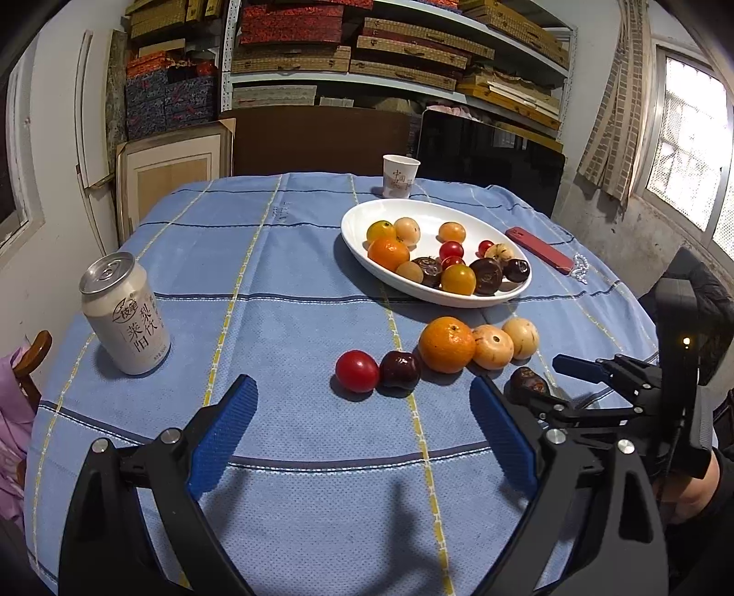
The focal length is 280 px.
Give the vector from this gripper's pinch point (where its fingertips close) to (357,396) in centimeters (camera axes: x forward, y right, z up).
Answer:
(7.5, -0.4, -3.7)

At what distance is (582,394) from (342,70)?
1.39 metres

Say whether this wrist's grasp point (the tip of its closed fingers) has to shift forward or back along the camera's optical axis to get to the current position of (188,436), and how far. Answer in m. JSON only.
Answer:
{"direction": "back", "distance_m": 0.061}

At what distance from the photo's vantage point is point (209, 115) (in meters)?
0.99

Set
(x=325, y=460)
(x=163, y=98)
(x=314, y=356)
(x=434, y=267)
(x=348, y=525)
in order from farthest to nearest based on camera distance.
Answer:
1. (x=163, y=98)
2. (x=434, y=267)
3. (x=314, y=356)
4. (x=325, y=460)
5. (x=348, y=525)

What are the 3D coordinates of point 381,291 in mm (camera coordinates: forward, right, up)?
(301, 20, 11)

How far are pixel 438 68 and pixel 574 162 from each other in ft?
3.36

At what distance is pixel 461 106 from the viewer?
116.1cm

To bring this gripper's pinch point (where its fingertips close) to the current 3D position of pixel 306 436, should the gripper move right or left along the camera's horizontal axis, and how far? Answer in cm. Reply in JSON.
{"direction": "left", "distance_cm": 3.8}

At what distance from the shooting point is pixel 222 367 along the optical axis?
0.21 m

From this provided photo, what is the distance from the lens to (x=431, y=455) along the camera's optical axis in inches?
6.79

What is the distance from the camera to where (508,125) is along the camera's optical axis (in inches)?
46.02

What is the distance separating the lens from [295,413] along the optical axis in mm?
188

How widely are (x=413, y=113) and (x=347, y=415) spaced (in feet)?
4.75

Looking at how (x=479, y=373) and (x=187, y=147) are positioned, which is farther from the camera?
(x=187, y=147)

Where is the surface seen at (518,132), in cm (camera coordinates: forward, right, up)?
(117.7, 86.2, 94.0)

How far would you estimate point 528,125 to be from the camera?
3.932ft

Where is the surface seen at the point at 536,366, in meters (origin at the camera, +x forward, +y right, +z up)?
(0.244, 0.177, -0.065)

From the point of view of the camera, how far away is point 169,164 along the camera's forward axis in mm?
952

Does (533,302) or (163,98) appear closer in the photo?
(533,302)

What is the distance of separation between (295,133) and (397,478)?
4.320ft

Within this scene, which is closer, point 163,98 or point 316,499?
point 316,499

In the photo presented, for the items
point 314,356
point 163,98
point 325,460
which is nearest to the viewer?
point 325,460

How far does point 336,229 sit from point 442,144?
3.539 ft

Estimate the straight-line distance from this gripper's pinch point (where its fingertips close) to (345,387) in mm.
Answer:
75

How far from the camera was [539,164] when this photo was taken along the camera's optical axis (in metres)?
1.26

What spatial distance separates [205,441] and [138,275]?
162mm
